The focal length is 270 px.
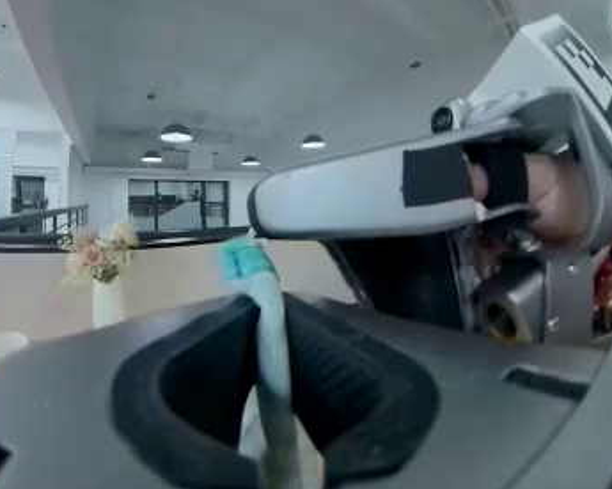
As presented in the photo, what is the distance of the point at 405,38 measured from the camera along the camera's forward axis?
3.132 m

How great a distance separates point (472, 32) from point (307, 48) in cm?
263.9

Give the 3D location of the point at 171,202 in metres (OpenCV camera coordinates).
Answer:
(-3.105, -0.849, 5.663)

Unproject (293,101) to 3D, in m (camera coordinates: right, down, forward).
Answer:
(-0.190, -2.878, 4.904)

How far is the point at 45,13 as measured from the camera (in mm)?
644

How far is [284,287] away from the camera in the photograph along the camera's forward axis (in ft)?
3.170

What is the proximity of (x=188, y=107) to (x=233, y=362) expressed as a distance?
5.740 m

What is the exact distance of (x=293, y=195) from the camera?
0.087 m

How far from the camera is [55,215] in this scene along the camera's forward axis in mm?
2092

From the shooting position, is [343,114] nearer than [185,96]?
No

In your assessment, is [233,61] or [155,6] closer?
[155,6]

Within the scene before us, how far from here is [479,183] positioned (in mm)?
92

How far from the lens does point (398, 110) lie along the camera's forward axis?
15.710 ft

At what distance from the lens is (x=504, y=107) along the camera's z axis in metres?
0.099

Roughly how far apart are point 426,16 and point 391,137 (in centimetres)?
254.5

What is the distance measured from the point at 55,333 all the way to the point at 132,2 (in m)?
3.372

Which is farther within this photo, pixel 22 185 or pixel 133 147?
pixel 133 147
